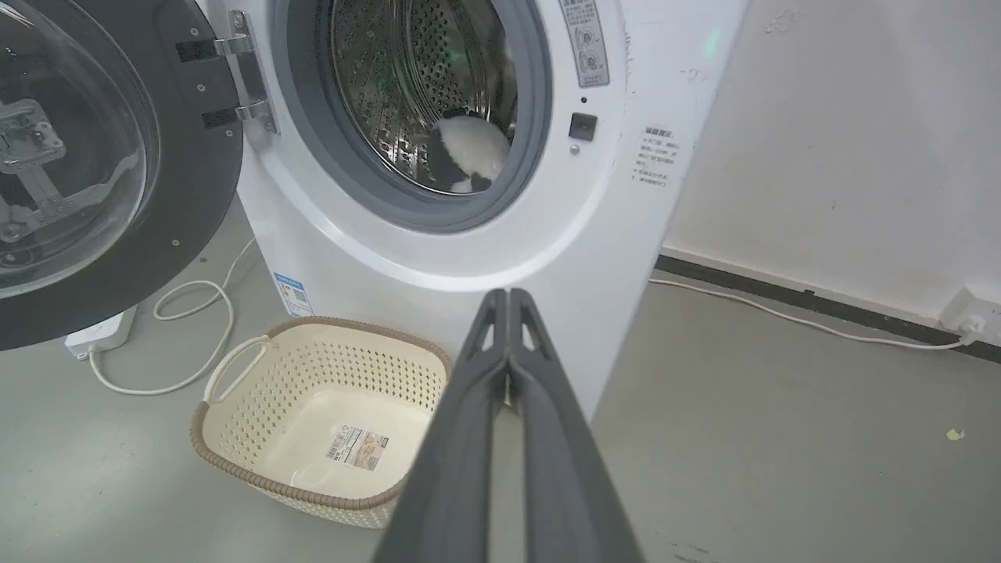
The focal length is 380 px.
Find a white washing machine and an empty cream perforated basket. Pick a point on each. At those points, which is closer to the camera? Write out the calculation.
White washing machine: at (564, 234), depth ≈ 40.8 cm
Empty cream perforated basket: at (313, 414), depth ≈ 62.3 cm
Depths: 40.8 < 62.3
Closer to the camera: white washing machine
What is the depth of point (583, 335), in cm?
46.2
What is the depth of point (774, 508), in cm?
53.8
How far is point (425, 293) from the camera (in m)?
0.538
